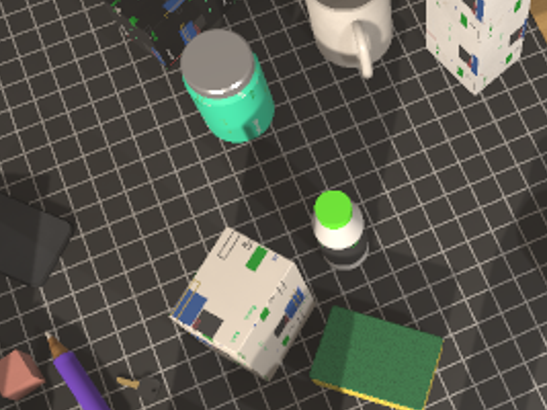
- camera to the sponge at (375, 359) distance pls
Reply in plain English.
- In this image, the depth of the sponge at (375, 359) is roughly 797 mm.
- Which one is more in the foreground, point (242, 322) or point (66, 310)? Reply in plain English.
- Between point (242, 322) and point (66, 310), the one closer to the camera is point (242, 322).
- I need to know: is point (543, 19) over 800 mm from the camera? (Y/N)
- Y
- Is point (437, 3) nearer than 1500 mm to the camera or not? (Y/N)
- Y
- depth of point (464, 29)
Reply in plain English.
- The distance from the camera to point (464, 29) is 819 mm.
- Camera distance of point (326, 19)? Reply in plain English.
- From the lens, point (326, 19) is about 861 mm away.
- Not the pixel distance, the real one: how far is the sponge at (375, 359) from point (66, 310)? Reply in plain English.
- The distance separating the sponge at (375, 359) and point (66, 310) is roughly 294 mm.
